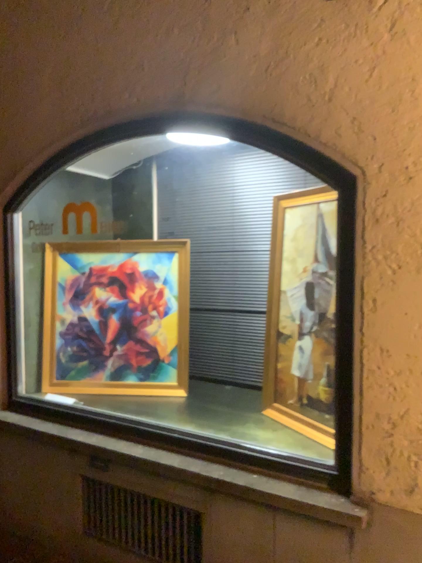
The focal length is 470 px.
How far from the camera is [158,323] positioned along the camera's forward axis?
2803 mm

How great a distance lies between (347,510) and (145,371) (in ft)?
4.86

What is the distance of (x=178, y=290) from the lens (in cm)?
295

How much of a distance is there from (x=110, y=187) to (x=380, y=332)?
2.33m

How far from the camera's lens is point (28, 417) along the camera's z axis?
248 cm

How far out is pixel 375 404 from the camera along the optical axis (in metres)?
1.60

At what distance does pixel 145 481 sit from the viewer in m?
2.11

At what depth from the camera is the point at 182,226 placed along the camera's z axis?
3.13 metres

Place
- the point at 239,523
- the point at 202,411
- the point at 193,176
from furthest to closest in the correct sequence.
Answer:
the point at 193,176 → the point at 202,411 → the point at 239,523

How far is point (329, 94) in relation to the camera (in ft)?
5.37

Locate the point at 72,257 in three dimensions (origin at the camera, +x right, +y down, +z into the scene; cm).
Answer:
(-82, -11, 285)

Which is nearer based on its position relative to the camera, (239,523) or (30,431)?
(239,523)

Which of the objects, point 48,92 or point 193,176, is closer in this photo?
point 48,92

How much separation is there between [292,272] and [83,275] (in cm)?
129

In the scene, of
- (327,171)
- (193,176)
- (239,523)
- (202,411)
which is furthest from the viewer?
(193,176)

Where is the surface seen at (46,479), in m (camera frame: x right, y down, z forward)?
(-0.84, 1.05, 2.44)

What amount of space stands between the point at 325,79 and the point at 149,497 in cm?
186

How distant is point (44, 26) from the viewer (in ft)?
7.68

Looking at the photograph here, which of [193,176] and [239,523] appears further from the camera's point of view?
[193,176]

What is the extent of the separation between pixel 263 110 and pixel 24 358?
1.90m

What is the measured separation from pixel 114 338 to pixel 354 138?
183 centimetres

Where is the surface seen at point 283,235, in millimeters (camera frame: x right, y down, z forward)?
(368, -201, 2381)

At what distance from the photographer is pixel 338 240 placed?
1.68 metres
